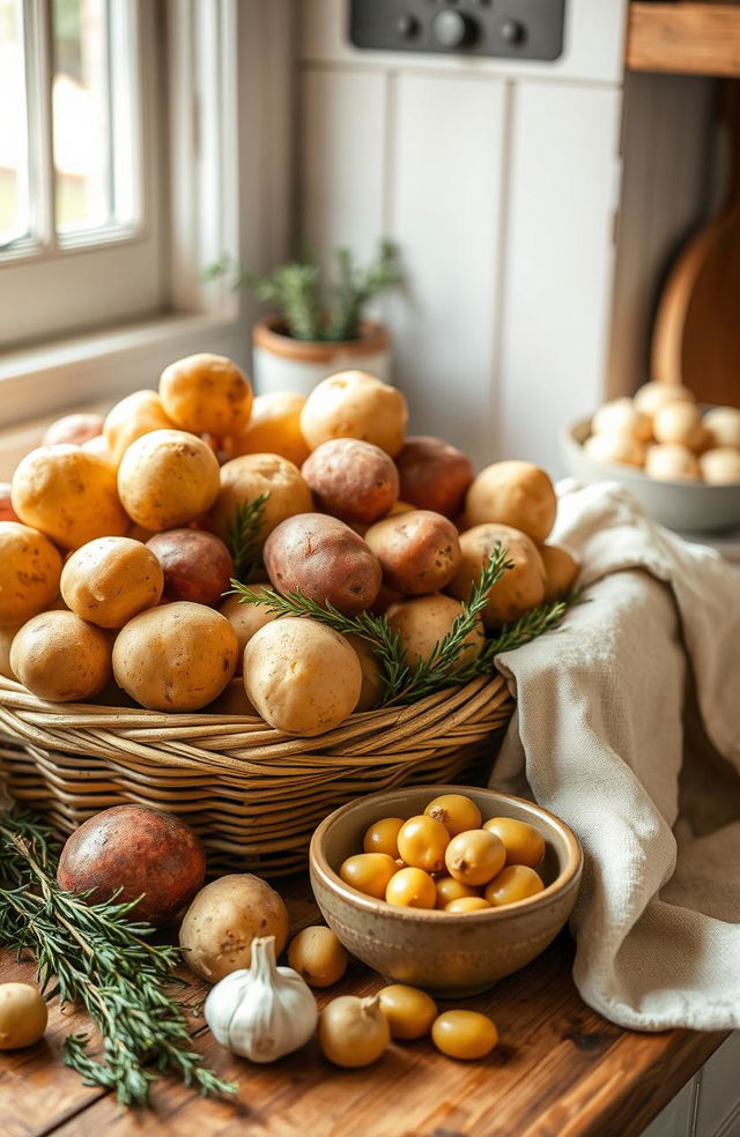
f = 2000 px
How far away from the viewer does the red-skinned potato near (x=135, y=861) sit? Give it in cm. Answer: 114.0 centimetres
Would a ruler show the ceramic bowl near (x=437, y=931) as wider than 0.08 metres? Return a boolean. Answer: True
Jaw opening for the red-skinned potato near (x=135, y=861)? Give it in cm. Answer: 8.3 centimetres
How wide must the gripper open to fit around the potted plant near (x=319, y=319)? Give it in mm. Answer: 148 millimetres
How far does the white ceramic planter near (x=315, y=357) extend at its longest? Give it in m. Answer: 0.122 metres
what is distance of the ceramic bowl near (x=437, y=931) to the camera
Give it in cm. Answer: 107.4 centimetres
